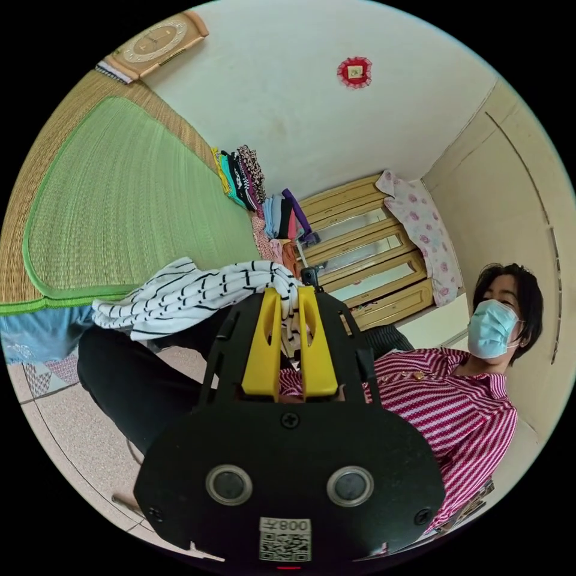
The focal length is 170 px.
the spot at 192,207 observed depth: 0.49 metres
the spot at 315,252 or the spot at 257,184 nearer camera: the spot at 257,184
camera proximity the spot at 350,252 vs the spot at 278,214: the spot at 278,214
3D distance between the spot at 192,207 and the spot at 315,252: 1.53 metres
the spot at 393,260 camera distance: 1.70 metres
depth of the spot at 293,240: 1.65 metres
dist the spot at 393,260 to the spot at 293,240: 1.16 metres
distance between the spot at 278,214 and the spot at 257,184: 0.64 metres
